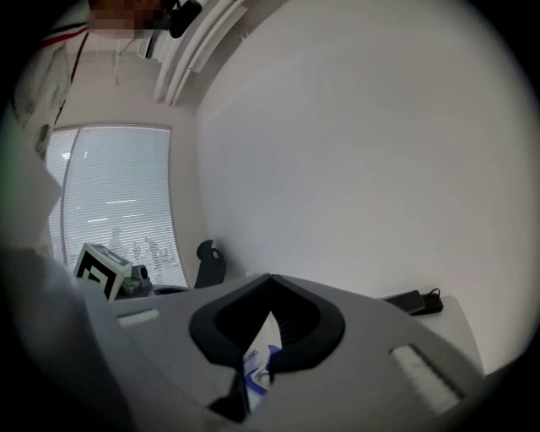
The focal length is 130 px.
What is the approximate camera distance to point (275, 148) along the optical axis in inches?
19.36

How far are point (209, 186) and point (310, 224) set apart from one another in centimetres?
89.1

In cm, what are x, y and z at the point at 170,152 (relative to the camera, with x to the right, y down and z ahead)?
(-110.5, -65.7, 107.3)

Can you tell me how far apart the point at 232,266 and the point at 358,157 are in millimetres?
937

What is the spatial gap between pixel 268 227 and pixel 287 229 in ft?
0.335

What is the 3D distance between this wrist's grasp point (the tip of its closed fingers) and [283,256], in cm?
45.0

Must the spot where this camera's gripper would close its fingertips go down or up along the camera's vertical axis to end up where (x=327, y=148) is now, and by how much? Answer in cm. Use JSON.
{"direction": "up", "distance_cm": 25.8}

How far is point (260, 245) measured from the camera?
622mm

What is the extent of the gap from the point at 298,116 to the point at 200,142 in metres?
1.158

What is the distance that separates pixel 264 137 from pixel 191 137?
1289 mm

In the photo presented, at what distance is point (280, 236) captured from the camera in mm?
528

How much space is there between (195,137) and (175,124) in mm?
331

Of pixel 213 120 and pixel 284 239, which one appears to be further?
pixel 213 120

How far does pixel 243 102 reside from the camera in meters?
0.602

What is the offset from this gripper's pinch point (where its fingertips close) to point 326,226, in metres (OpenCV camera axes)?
(0.182, -0.009, 0.286)

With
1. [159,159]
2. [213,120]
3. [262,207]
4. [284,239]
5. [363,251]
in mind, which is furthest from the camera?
[159,159]

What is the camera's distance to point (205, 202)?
3.545 ft

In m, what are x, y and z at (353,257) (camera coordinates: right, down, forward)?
(0.250, 0.137, 0.338)

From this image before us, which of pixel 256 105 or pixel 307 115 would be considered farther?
pixel 256 105

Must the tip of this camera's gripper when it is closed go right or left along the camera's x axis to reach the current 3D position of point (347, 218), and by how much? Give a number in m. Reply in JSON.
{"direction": "right", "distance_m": 0.229}

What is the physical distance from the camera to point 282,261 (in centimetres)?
53.7

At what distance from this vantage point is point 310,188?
0.415 metres

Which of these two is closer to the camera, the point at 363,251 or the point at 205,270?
the point at 363,251

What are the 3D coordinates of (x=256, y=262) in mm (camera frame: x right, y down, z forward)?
(-89, 272, 663)

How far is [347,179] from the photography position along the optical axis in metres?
0.331

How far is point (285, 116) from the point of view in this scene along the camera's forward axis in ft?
1.436

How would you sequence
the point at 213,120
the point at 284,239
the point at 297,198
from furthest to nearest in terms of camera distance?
1. the point at 213,120
2. the point at 284,239
3. the point at 297,198
